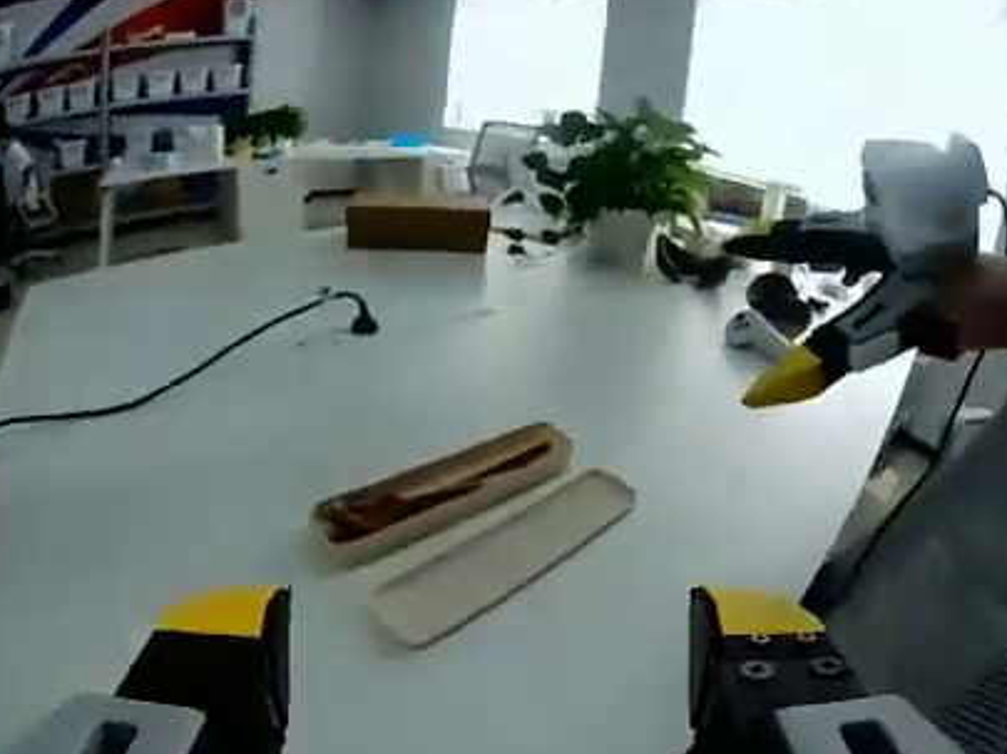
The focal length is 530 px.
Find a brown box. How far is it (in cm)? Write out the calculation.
Location: (381, 220)
Edges: (346, 220), (488, 224)
Apparent size = sqrt((488 - 346)^2 + (224 - 220)^2) = 142 px
Actual size ≈ 29.3 cm
Depth = focal length * actual size / apparent size = 530 * 29.3 / 142 = 109.4 cm
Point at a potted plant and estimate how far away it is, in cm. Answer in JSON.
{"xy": [622, 177], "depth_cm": 103.5}
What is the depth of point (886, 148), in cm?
22.8
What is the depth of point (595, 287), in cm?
96.8
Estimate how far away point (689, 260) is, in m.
1.073
